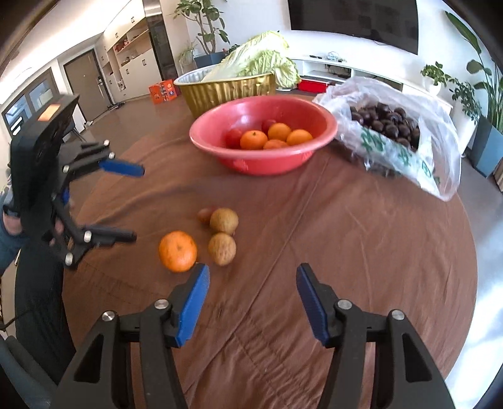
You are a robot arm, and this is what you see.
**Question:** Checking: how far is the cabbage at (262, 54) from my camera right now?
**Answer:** About 25.0 centimetres.

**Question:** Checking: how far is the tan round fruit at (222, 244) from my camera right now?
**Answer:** About 16.3 centimetres.

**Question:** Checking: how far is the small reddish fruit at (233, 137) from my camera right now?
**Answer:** About 26.9 centimetres.

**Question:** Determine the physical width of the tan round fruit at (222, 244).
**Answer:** Roughly 2.5 centimetres.

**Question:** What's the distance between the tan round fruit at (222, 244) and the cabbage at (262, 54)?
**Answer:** Somewhere around 32.8 centimetres.

